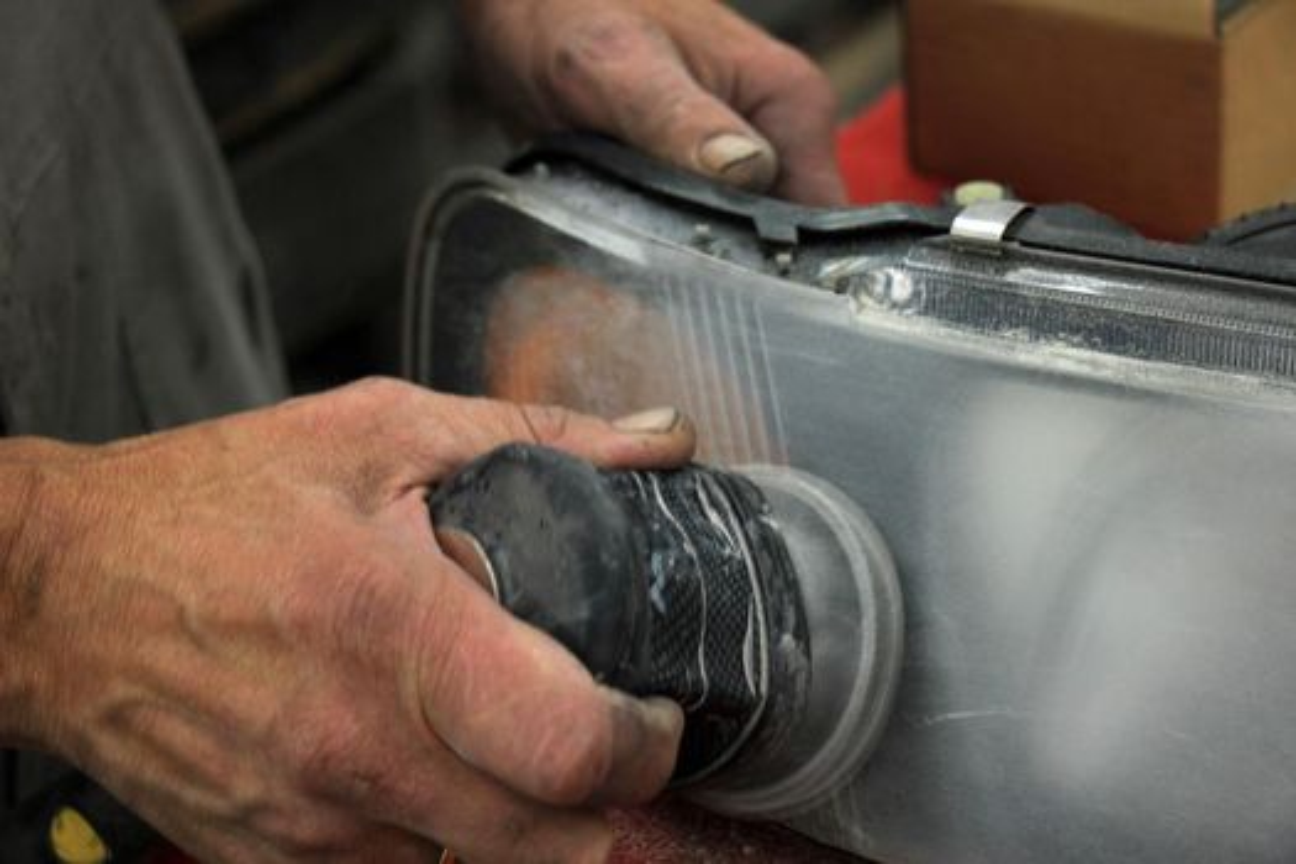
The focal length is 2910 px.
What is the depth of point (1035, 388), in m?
0.685
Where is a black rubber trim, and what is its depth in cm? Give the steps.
Pixel: (724, 196)
Opposite edges: (527, 151), (946, 230)
Span in pixels = sqrt((946 - 527)**2 + (230 - 151)**2) = 426 px
Actual span ~ 11.4 cm
Distance = focal length * actual span / span in pixels = 2910 * 11.4 / 426 = 77.9 cm
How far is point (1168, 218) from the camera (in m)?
0.961
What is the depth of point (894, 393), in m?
0.708
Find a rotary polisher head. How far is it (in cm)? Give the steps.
Pixel: (702, 608)
Opposite edges: (465, 470), (884, 712)
Span in pixels = sqrt((884 - 465)**2 + (712 - 470)**2) = 484 px
Actual span ~ 11.4 cm
Distance = focal length * actual span / span in pixels = 2910 * 11.4 / 484 = 68.5 cm
